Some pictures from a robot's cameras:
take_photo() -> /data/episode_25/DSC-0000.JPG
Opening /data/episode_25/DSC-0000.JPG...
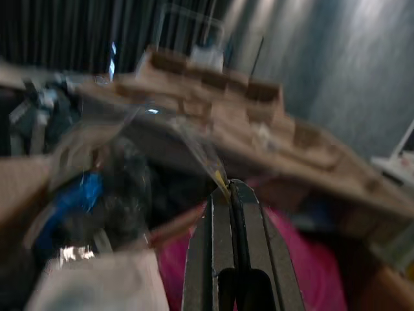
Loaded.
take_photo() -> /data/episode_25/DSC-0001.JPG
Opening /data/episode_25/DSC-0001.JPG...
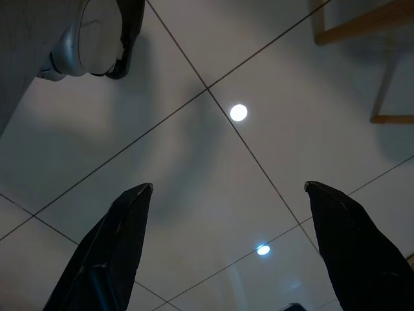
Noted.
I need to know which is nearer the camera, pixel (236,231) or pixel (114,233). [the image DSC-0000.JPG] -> pixel (236,231)
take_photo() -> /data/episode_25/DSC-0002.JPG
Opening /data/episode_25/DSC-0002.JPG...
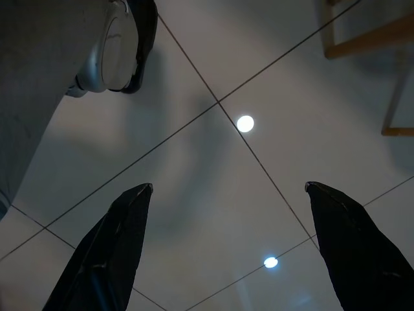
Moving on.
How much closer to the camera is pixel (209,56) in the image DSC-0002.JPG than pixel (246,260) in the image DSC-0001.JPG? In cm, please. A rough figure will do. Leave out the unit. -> 30
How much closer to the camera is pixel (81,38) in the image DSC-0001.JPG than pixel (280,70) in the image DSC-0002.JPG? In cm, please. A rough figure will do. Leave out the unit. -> 37
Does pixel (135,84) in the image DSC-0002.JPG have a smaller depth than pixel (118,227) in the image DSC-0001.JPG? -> nope
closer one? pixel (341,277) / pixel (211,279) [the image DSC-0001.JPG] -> pixel (341,277)
